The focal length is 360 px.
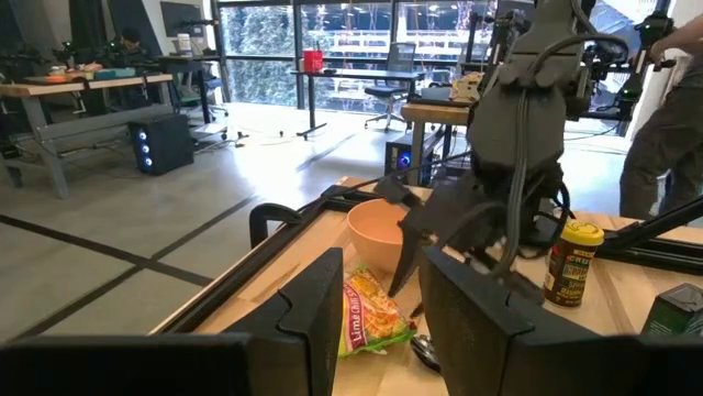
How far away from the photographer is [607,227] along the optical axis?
664 mm

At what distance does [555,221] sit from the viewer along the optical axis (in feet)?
2.052

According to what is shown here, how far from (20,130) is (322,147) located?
2777 mm

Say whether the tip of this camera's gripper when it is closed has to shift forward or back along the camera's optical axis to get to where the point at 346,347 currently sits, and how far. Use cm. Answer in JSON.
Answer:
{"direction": "forward", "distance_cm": 27.1}

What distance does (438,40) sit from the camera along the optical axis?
4.315 metres

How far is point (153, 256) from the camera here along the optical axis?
2.157 m

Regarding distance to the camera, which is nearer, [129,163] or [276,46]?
[129,163]

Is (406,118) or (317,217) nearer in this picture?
(317,217)

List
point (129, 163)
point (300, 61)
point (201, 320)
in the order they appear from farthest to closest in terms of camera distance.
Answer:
point (300, 61), point (129, 163), point (201, 320)

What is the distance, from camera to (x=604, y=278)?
52.2 centimetres

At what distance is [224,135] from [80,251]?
2.694 metres

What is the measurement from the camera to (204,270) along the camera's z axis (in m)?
2.041

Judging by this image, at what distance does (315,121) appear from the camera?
518.6cm

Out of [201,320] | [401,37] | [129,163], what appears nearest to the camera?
[201,320]

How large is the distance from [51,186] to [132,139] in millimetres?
779

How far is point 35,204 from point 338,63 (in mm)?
3621

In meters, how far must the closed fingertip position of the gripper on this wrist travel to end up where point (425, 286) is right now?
0.015

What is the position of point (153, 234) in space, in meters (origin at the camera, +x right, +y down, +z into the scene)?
(-1.358, 0.225, 2.399)

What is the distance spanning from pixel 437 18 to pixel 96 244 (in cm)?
413.4

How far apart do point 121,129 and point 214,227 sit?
175.4 centimetres

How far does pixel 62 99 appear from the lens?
3.113 metres

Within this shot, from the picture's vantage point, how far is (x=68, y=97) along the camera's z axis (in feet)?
10.286

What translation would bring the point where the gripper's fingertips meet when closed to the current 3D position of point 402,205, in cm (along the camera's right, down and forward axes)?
(3.9, -1.6, 25.0)

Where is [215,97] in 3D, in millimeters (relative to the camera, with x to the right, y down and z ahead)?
(-2149, -1625, 5533)

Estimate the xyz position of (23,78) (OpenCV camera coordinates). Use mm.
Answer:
(-2619, -975, 2800)

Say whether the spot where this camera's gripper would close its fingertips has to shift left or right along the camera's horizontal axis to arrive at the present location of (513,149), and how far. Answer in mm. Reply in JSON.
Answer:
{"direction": "right", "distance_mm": 103}

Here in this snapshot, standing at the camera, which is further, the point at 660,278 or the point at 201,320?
the point at 660,278
